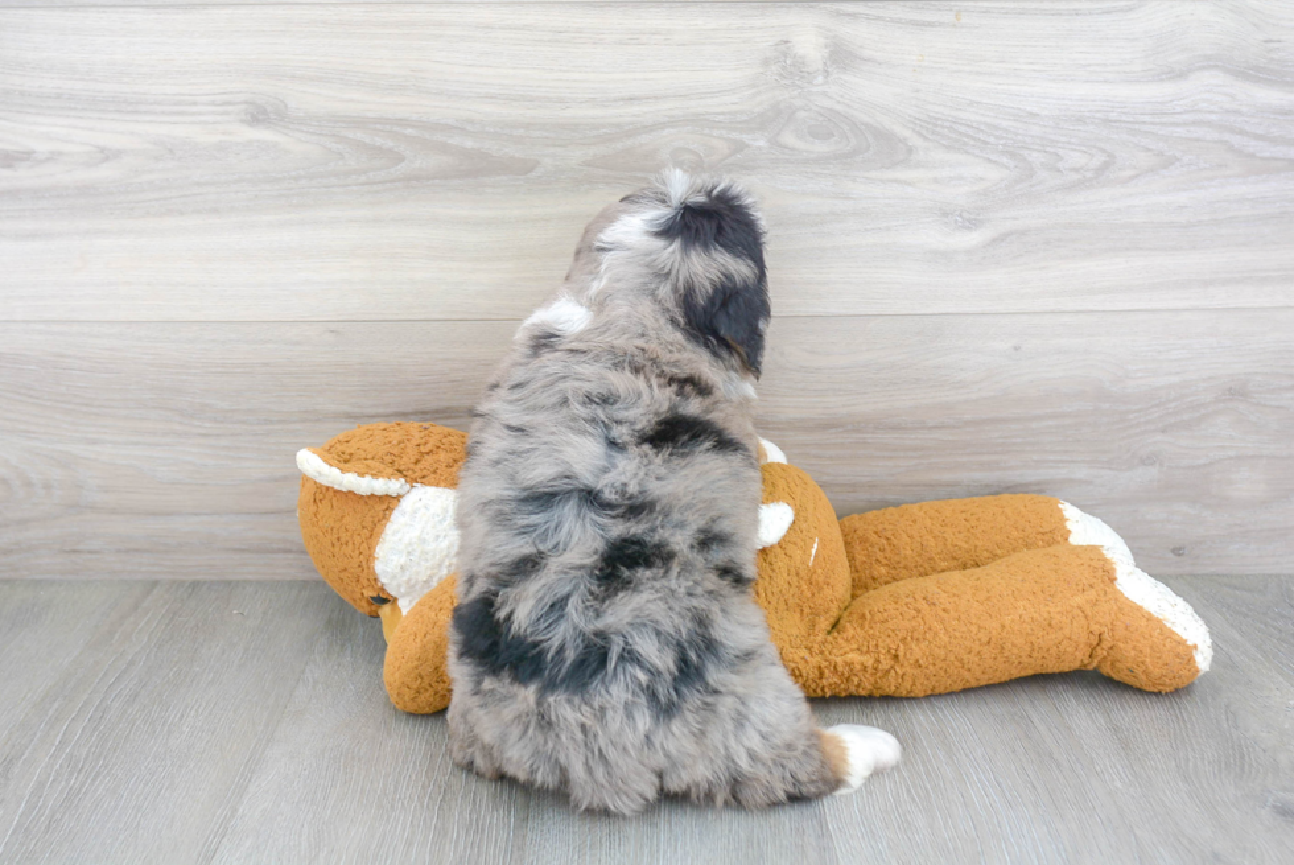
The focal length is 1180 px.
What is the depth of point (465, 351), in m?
0.800
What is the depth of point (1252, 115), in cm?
75.3
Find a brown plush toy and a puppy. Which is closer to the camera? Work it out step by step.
Brown plush toy: pixel (806, 581), depth ≈ 69.4 cm
Puppy: pixel (634, 532), depth ≈ 58.3 cm
Comparison: 58.3 < 69.4
Closer to the camera: puppy
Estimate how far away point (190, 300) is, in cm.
79.3
